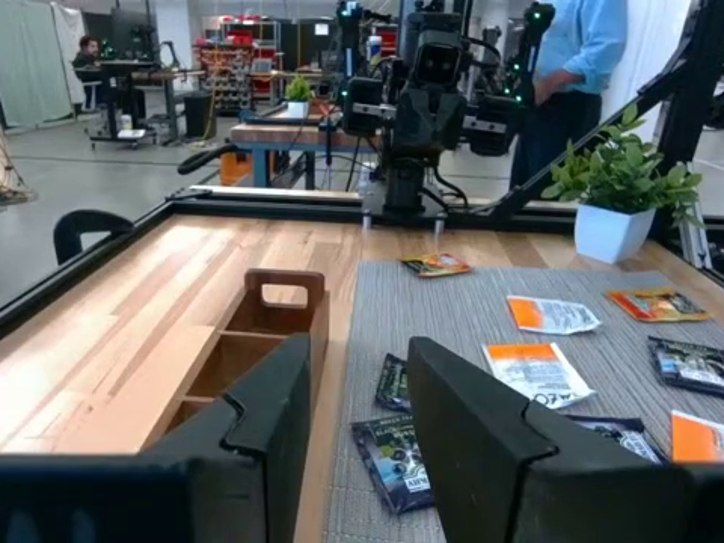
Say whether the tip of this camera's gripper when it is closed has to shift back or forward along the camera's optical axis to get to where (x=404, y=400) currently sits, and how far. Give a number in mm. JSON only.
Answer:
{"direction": "forward", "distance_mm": 258}

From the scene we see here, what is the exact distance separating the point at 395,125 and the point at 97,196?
3.879 meters

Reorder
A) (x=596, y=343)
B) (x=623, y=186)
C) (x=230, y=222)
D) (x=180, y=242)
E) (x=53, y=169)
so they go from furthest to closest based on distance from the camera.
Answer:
(x=53, y=169) > (x=230, y=222) > (x=180, y=242) > (x=623, y=186) > (x=596, y=343)

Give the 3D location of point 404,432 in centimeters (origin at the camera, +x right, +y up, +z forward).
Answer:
(2.8, -10.9, 33.3)

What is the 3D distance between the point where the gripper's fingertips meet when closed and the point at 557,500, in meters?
0.058

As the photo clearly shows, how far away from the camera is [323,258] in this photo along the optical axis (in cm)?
62.2

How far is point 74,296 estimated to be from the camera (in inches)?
19.80

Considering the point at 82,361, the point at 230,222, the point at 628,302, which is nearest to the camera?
the point at 82,361

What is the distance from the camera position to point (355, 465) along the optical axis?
30.5 centimetres

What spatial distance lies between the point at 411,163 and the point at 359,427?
0.471 meters

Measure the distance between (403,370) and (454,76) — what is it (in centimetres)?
34.1

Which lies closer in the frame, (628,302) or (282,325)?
(282,325)

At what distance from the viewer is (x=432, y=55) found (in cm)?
54.5

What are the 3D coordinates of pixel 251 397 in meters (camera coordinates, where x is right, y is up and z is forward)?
(-0.017, -0.019, 0.072)

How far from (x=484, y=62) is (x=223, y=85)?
4615 mm

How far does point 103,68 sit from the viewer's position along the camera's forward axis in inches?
180.17

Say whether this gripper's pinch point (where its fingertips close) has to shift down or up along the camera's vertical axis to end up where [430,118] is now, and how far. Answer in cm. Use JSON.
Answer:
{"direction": "up", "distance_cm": 18.1}

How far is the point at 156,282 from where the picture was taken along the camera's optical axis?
1.781 feet

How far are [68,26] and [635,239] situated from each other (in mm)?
5921

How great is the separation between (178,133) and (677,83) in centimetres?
514.1

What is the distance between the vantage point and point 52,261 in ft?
9.097

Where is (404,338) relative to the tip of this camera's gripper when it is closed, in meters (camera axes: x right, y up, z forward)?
(0.037, -0.041, 0.342)

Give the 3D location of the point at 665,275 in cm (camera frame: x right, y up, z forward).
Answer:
(36.5, -0.5, 61.4)

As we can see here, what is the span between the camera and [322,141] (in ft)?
5.632

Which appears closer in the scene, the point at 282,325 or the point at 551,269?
the point at 282,325

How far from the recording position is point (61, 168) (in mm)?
4510

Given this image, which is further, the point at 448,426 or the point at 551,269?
the point at 551,269
